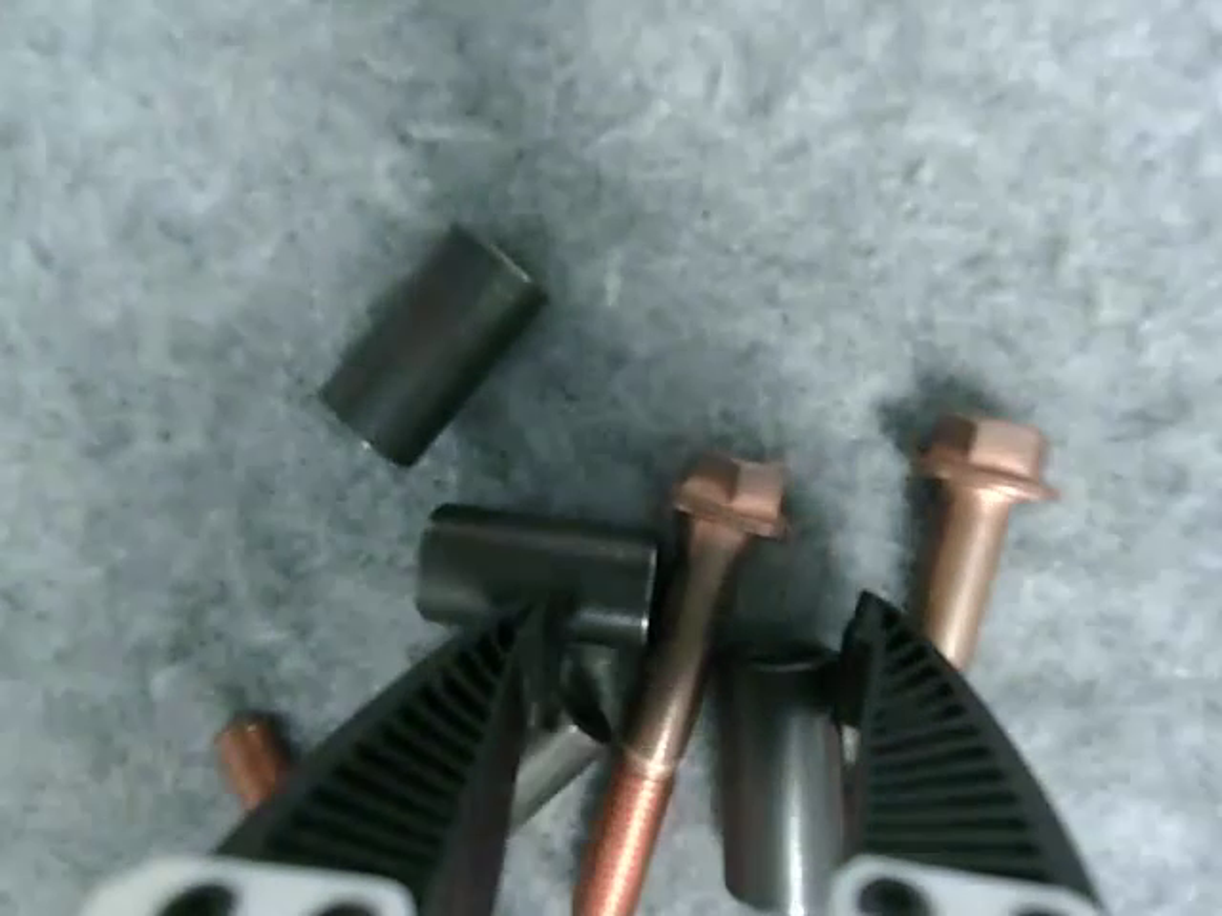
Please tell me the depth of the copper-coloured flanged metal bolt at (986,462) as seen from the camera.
113 mm

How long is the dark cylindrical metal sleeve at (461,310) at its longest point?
32 mm

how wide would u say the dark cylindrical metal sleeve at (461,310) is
17 mm

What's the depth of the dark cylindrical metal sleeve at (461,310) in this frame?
118 mm

